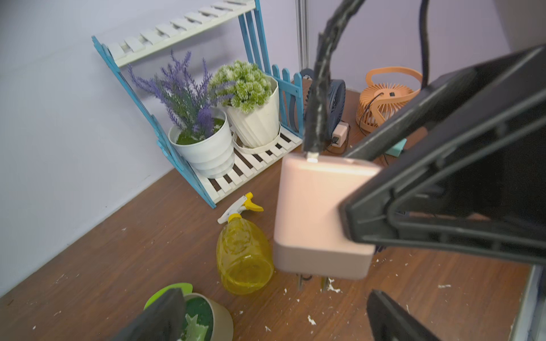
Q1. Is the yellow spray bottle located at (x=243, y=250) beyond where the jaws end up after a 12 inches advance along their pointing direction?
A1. no

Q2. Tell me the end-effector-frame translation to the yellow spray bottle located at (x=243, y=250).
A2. 0.046 metres to the left / 0.131 metres down / 0.160 metres forward

